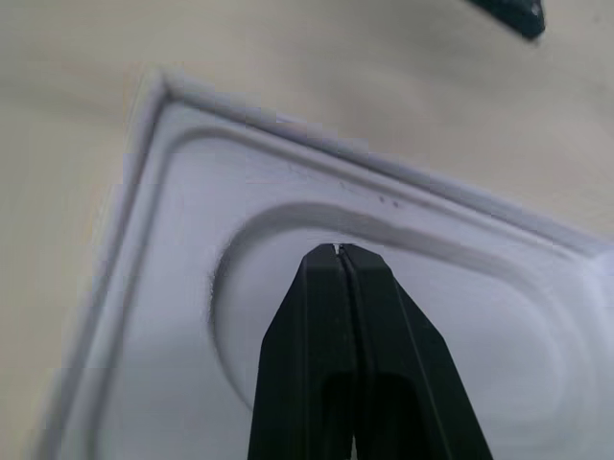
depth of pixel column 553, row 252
0.142 meters
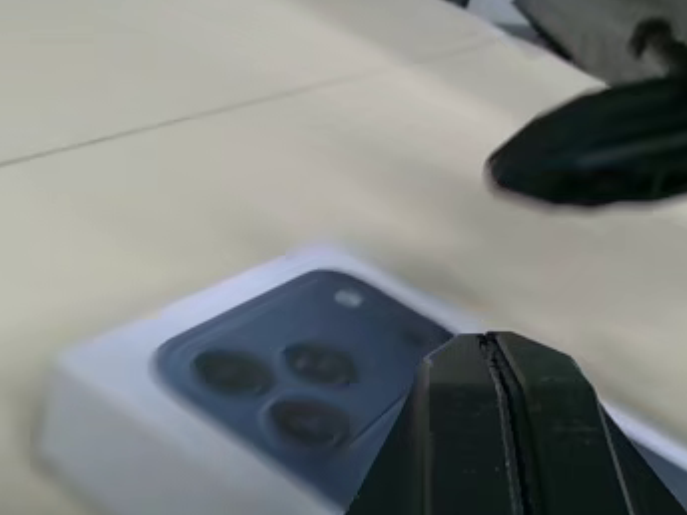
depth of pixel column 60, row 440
0.161 meters
